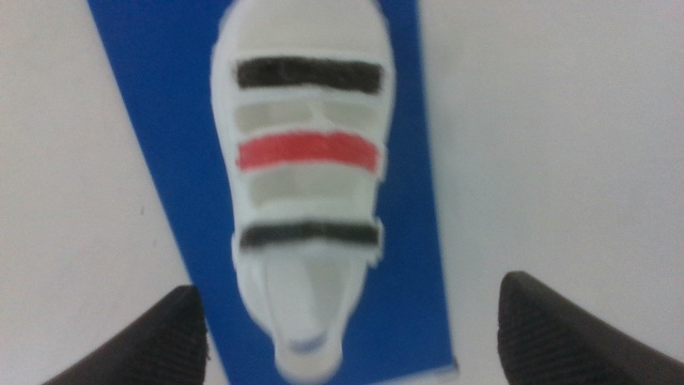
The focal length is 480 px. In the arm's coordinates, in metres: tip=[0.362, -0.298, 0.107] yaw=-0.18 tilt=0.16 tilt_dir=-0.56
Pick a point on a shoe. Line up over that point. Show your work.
Shoe: pixel (308, 170)
Going straight down, the gripper lands at: (350, 271)
Error right in the picture ≈ -0.010 m
Error up in the picture ≈ 0.033 m
Picture right, in the arm's axes = (cos(yaw), sin(yaw)) = (cos(-0.18), sin(-0.18)) = (0.984, -0.179)
Picture up, in the arm's axes = (-sin(yaw), cos(yaw)) = (0.179, 0.984)
Move = error right × picture right + error up × picture up = -0.010 × (0.984, -0.179) + 0.033 × (0.179, 0.984) = (-0.004, 0.034) m
Target = tip + move = (0.362, -0.298) + (-0.004, 0.034) = (0.358, -0.264) m
Distance to move = √((-0.004)² + 0.034²) = 0.034 m
Lined up before moving (within 0.02 m)? 0.034 ≥ 0.02, so no
